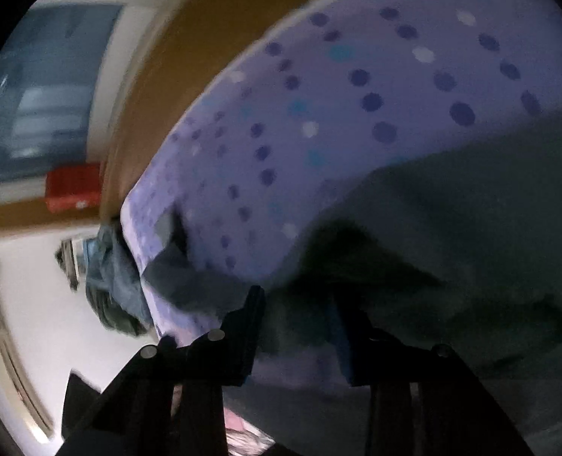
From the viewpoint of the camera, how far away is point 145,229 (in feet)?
1.112

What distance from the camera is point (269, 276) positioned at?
0.157 m

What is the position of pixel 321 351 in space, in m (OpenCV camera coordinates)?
(0.026, 0.083, 0.138)

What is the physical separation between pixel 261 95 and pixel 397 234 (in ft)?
0.415

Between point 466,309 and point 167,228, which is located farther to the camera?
point 167,228

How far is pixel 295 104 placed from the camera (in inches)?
5.03

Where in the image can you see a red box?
(74,186)

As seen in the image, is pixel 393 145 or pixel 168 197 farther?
pixel 168 197

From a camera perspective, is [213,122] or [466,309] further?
[213,122]

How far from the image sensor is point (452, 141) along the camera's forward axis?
0.075 m

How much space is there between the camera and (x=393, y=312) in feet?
0.343

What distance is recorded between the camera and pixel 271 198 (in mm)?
157

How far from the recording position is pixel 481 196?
0.069 m

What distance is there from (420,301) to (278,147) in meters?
0.124

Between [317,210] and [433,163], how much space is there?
0.229 ft

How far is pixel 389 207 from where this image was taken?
0.096 m

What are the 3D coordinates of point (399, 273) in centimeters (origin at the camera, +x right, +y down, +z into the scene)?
(5.8, 2.2, 10.1)

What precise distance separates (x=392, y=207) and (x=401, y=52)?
0.266ft

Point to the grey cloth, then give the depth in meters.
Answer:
[458,220], 0.078 meters
